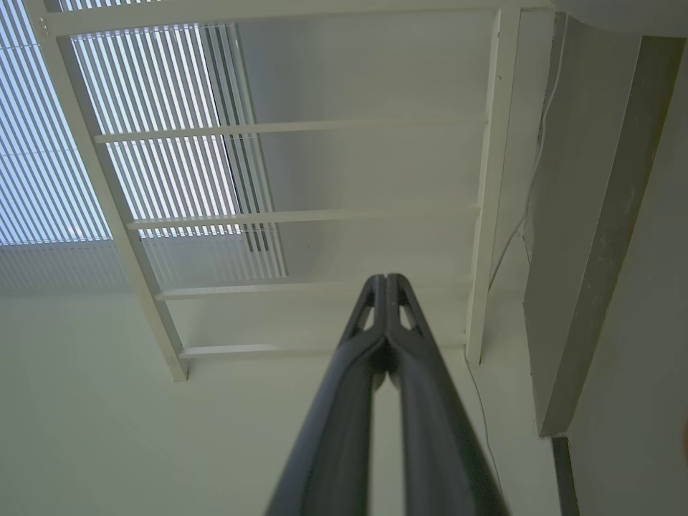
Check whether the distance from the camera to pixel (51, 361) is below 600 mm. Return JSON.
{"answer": false}
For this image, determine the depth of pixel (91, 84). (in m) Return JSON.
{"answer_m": 0.729}
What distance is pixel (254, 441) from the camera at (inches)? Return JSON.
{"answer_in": 36.7}
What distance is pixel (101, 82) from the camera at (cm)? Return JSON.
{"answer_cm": 76.8}
